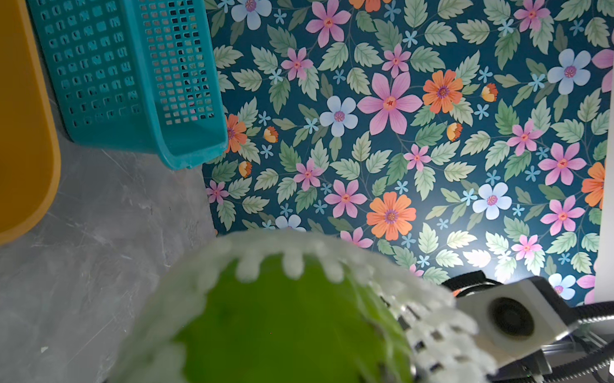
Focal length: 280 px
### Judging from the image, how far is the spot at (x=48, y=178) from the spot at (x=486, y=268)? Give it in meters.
0.91 m

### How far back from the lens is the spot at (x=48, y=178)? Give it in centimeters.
15 cm

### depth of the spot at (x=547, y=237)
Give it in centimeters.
77 cm

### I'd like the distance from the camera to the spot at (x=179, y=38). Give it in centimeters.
41 cm

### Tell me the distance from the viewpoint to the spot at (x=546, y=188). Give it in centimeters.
74 cm

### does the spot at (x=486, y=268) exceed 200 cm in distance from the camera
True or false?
false

